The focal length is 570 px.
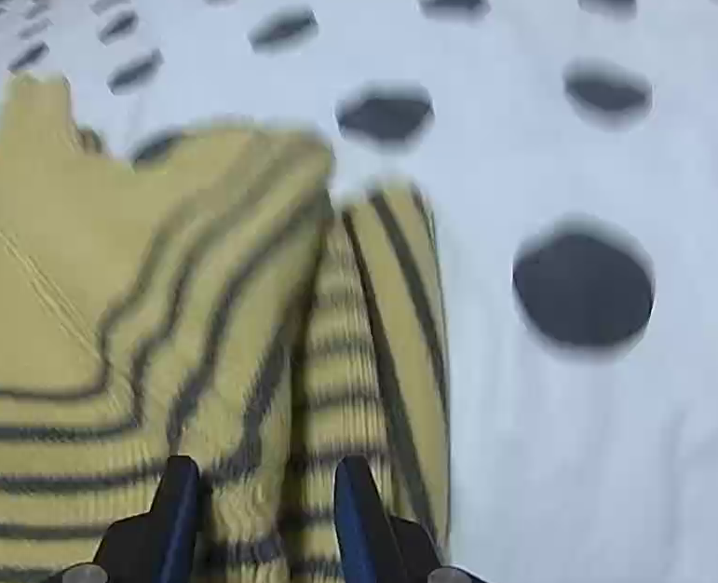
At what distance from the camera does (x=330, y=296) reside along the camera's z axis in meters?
0.197

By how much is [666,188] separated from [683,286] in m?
0.064

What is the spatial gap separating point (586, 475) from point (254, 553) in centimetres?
11.7

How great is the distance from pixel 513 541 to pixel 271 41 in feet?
1.381

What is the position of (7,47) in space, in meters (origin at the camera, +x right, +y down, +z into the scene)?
(-0.517, -0.387, 0.702)

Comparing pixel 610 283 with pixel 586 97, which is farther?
pixel 586 97

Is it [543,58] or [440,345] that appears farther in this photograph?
[543,58]

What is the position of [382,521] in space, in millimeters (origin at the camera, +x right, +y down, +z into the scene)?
(5, 40, 95)

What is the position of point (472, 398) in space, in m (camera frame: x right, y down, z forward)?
(0.042, 0.038, 0.205)

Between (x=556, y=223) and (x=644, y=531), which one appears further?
(x=556, y=223)

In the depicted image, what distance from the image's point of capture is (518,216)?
26.3 cm

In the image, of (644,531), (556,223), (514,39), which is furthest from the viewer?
(514,39)

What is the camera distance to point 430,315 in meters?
0.212

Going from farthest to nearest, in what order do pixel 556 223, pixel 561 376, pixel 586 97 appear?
pixel 586 97 > pixel 556 223 > pixel 561 376

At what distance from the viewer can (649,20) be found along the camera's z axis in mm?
377

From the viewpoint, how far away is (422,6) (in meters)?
0.444

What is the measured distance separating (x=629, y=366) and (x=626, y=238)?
0.217 feet

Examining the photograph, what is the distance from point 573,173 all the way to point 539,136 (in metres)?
0.038

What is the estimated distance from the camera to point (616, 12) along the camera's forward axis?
1.291 feet

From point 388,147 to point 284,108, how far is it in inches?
3.63

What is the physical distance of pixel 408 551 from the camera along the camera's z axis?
0.289 feet

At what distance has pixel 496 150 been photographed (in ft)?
0.982

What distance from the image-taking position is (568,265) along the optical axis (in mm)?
234
